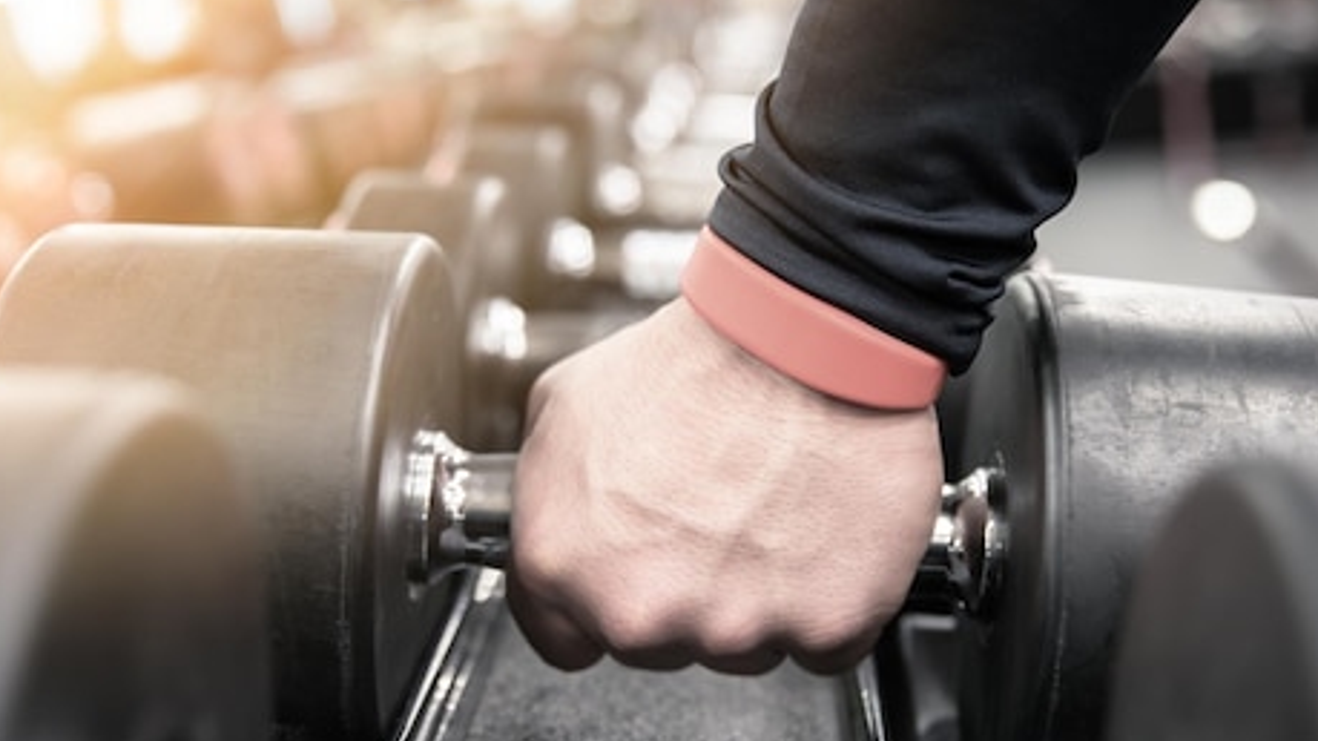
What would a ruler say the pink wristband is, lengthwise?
65 mm

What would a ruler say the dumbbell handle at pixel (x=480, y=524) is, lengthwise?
146 mm

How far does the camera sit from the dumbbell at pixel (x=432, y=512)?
589 mm

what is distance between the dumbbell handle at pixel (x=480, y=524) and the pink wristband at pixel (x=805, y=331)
99 mm

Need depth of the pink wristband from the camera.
559 mm

